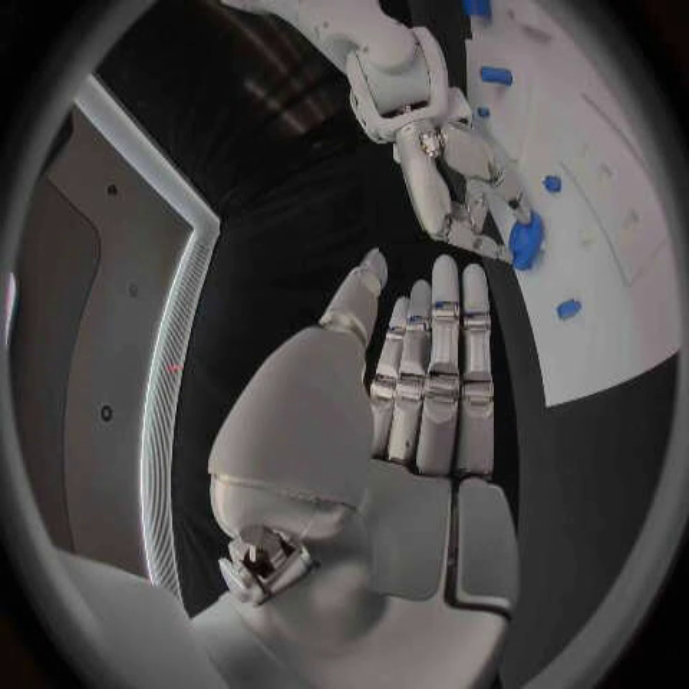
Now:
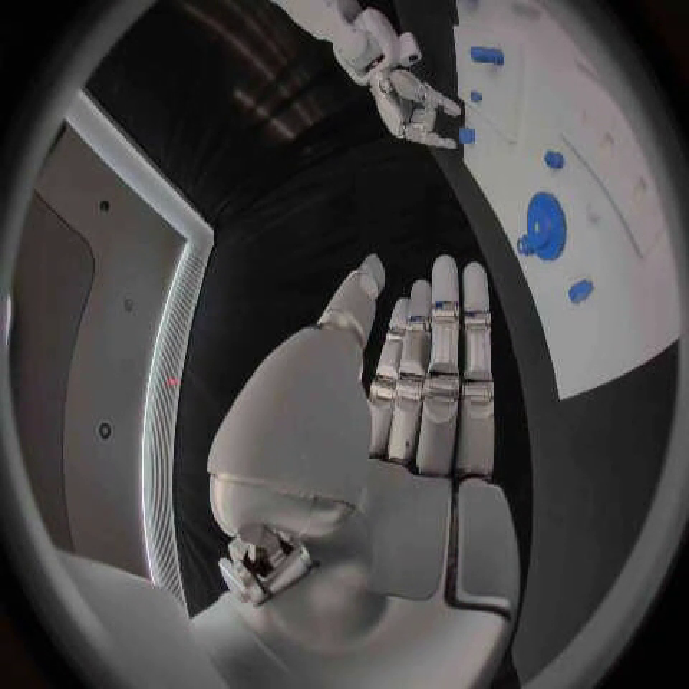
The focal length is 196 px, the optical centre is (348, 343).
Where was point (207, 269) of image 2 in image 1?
[212, 257]
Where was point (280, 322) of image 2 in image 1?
[284, 314]
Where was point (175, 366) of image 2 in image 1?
[178, 354]
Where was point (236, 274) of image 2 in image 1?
[241, 265]
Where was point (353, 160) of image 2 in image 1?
[361, 158]
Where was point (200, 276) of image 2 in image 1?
[205, 264]
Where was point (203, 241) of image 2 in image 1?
[209, 230]
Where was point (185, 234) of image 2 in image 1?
[192, 222]
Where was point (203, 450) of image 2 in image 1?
[203, 436]
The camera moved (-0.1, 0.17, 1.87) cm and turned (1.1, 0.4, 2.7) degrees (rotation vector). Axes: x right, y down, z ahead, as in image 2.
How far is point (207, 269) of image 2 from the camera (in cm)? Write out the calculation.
Match in image 1: (212, 257)
Lens distortion: too large to triangulate
Depth by eye ≈ 135.0 cm
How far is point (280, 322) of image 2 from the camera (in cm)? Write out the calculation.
Match in image 1: (284, 314)
Lens distortion: small
Corrected for the turn = (284, 314) rotated by (-1.1, -0.4, -2.7) degrees = (281, 321)
Shift in x = 281 − 280 = 1 px, too small to triangulate
Depth by eye ≈ 82.1 cm
